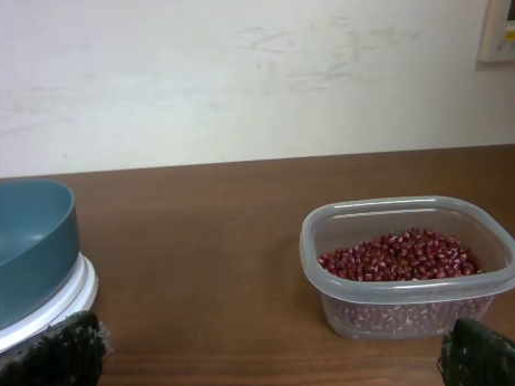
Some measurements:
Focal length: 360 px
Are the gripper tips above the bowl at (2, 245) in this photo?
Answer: No.
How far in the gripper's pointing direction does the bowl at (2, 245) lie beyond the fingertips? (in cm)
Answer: 23.2 cm in the pointing direction.
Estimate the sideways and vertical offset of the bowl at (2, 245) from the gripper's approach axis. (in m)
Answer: It's 0.275 m to the left and 0.118 m down in the gripper's frame.
